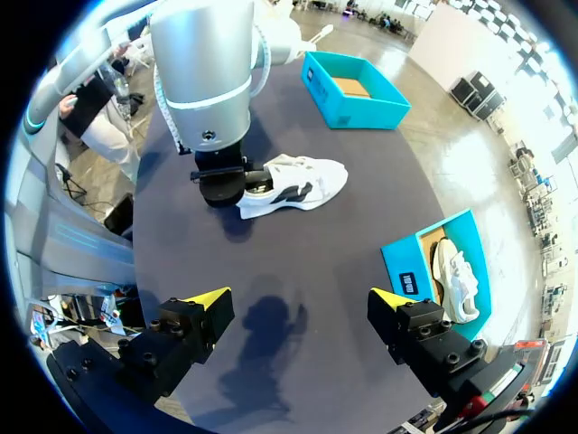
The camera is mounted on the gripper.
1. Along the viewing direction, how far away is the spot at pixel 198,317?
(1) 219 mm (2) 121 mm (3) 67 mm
(3)
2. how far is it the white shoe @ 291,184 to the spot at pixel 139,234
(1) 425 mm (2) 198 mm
(1)
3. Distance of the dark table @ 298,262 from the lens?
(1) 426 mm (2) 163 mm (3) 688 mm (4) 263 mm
(1)
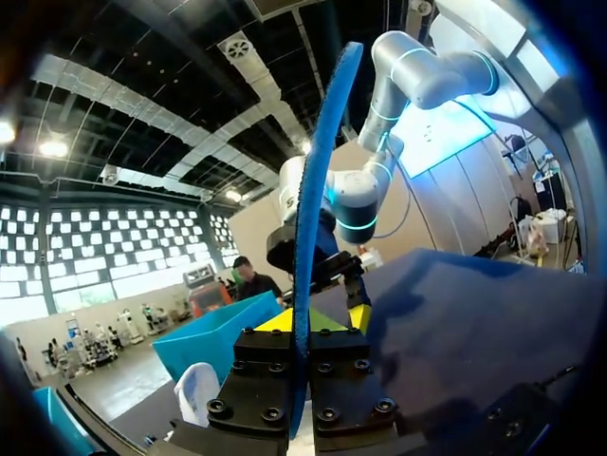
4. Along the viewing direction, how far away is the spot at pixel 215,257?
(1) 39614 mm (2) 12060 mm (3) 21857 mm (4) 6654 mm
(4)
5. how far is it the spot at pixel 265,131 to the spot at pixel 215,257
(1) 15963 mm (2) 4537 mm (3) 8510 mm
(2)
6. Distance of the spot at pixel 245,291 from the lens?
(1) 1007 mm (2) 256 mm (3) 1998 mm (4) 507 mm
(3)
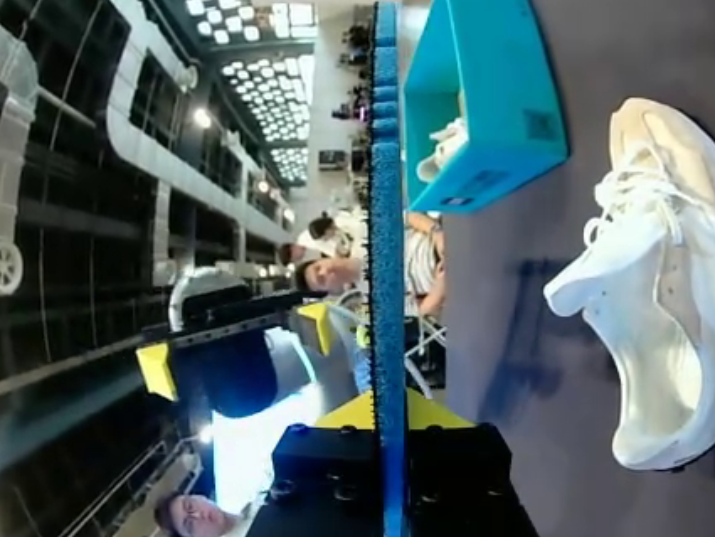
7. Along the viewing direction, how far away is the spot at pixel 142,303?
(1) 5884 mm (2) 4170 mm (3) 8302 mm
(1)
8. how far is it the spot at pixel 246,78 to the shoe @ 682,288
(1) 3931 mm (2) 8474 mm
(2)
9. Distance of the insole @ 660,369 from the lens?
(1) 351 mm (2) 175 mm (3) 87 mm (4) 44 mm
(2)
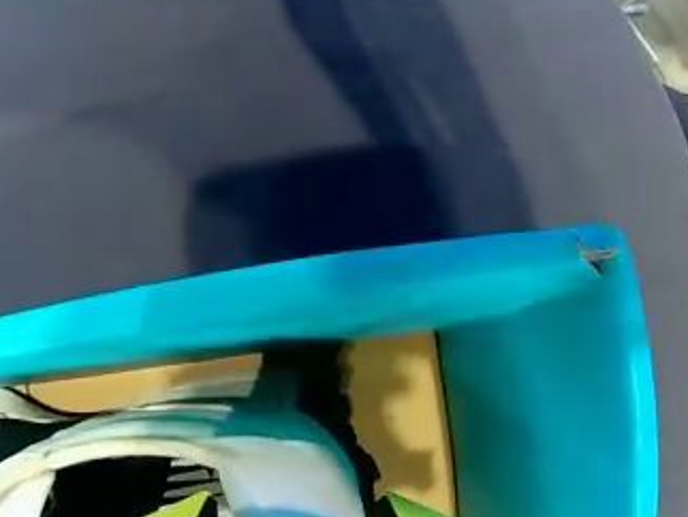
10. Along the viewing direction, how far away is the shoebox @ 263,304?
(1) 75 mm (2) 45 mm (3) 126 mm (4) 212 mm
(1)
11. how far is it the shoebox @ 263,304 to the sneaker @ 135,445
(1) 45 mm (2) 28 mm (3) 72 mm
(3)
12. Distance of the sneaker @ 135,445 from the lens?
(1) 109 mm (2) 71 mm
(1)
